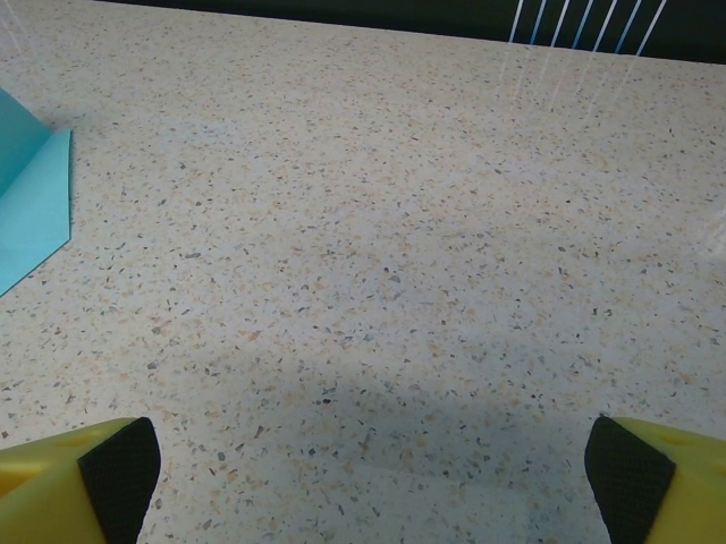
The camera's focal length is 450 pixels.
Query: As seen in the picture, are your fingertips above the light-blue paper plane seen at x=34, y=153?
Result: no
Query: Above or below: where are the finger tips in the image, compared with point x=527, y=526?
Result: above
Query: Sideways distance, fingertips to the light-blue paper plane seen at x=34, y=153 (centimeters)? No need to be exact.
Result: left by 20 cm
